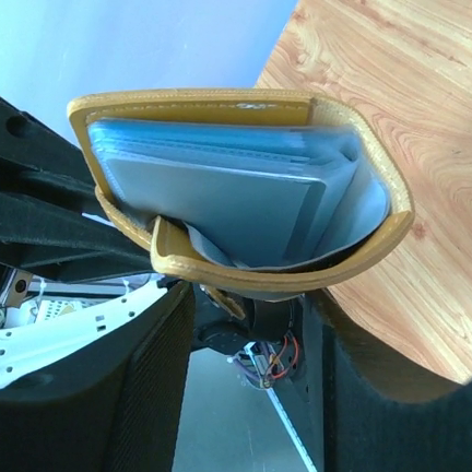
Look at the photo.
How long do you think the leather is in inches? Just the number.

3.2

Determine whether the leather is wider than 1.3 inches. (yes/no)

Yes

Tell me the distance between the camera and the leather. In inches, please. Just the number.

4.3

